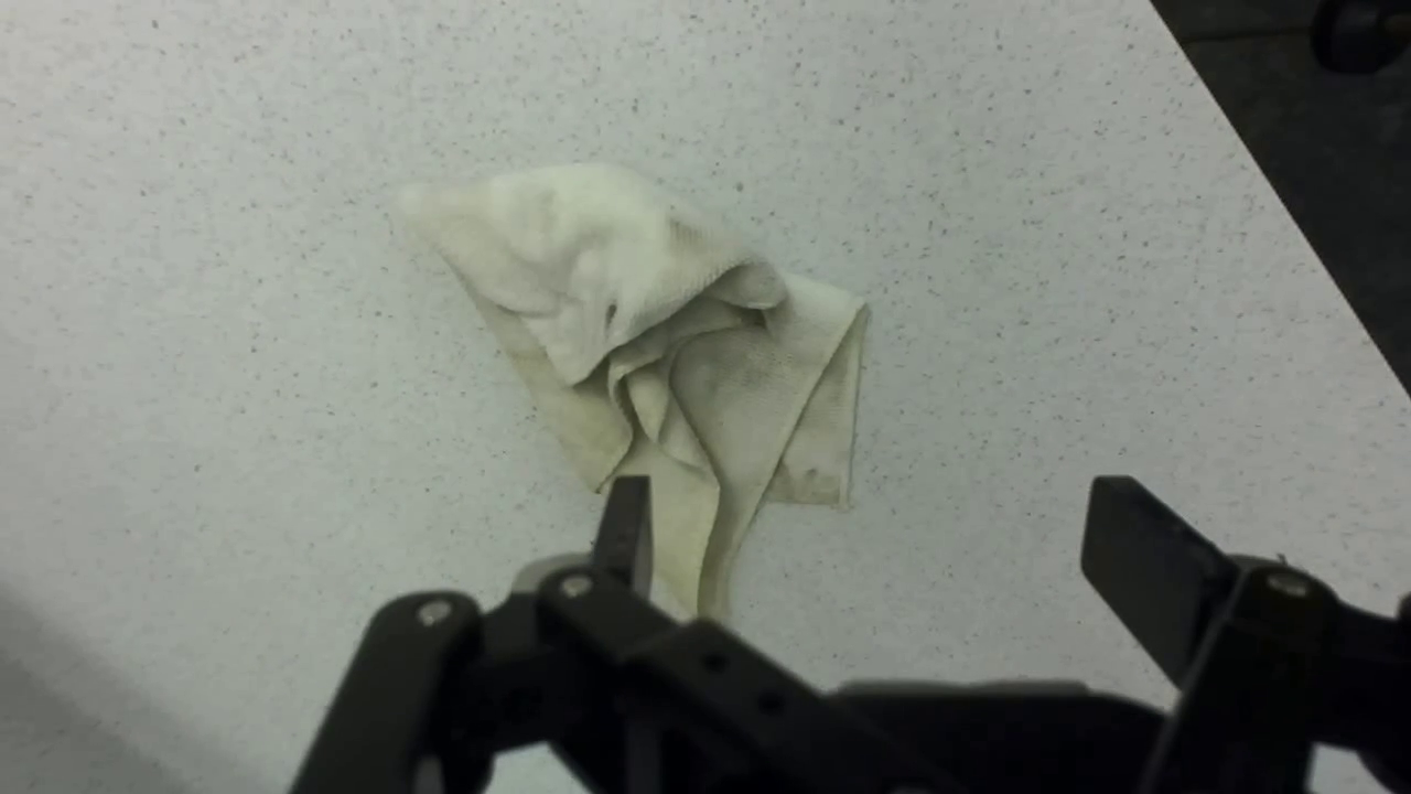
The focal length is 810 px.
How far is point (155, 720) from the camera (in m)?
0.473
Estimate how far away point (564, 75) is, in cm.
30.0
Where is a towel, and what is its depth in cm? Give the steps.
Location: (684, 351)
Edges: (545, 168), (810, 503)
Size in pixels = √((810 − 545)² + (503 − 168)²) = 427 px
Physical size ≈ 18.1 cm
Distance from the camera = focal length × physical size ÷ size in pixels = 810 × 18.1 ÷ 427 = 34.3 cm
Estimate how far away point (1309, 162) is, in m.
0.975
